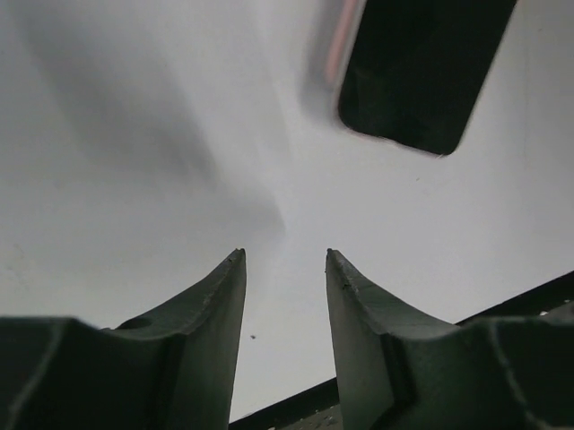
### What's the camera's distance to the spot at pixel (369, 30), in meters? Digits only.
0.146

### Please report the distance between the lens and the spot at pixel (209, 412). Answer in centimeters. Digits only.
8.3

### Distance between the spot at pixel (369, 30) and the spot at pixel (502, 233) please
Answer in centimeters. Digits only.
15.4

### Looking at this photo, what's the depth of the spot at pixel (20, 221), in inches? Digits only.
6.2

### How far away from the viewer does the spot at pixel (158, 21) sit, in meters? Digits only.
0.141

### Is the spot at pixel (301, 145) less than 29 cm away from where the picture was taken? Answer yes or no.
yes

